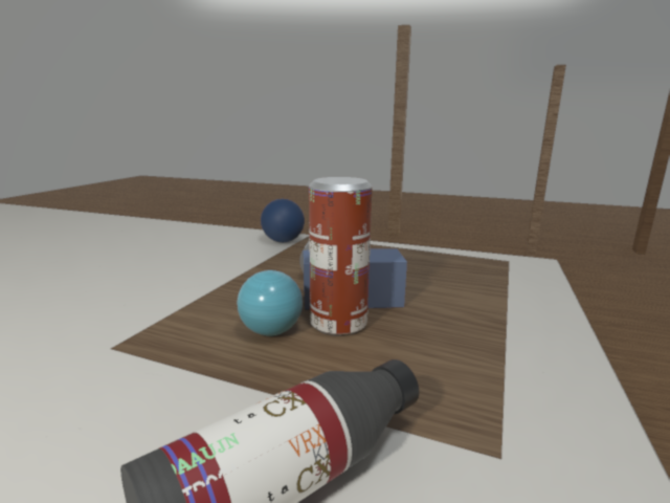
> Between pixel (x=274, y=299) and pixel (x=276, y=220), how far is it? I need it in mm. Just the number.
278
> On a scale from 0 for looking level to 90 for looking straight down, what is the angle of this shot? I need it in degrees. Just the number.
18
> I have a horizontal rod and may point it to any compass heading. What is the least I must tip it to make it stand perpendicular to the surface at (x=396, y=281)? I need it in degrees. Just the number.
0
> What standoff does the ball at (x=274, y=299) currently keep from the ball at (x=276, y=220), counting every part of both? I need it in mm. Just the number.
224
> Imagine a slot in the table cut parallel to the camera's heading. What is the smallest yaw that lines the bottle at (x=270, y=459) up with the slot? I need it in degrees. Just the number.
51
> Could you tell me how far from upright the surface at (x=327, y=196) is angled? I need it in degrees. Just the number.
0
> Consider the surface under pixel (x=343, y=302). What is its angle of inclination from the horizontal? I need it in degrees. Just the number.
90
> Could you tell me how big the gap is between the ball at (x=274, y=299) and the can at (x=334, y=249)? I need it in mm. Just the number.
8
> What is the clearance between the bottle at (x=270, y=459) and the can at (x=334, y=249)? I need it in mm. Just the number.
90
